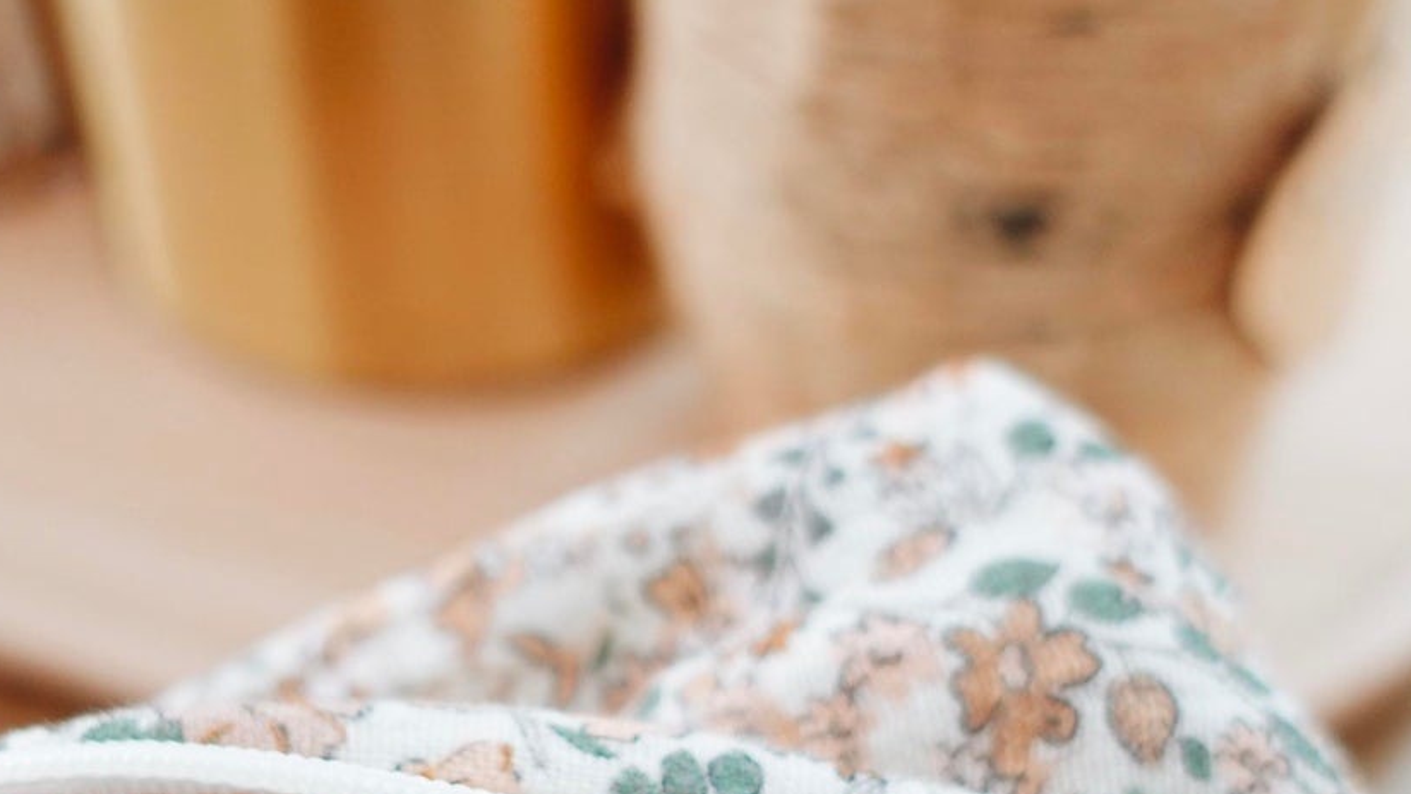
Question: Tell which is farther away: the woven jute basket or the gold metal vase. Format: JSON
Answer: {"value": "gold metal vase"}

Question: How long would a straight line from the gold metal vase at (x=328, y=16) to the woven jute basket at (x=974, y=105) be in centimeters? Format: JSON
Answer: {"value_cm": 9.9}

